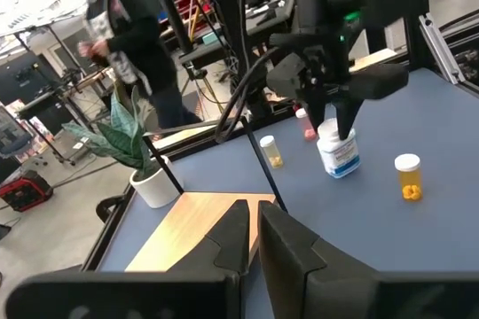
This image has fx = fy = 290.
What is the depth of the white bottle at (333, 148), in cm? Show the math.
Actual size ≈ 5.4 cm
Opposite edges: (319, 151), (355, 144)
Size in the image = √((355 - 319)² + (151 - 144)²) = 37 px
Distance from the camera = focal length × actual size / size in the image = 290 × 5.4 / 37 = 42.3 cm
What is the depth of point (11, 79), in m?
3.87
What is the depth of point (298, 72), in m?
0.33
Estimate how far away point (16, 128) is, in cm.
404.6
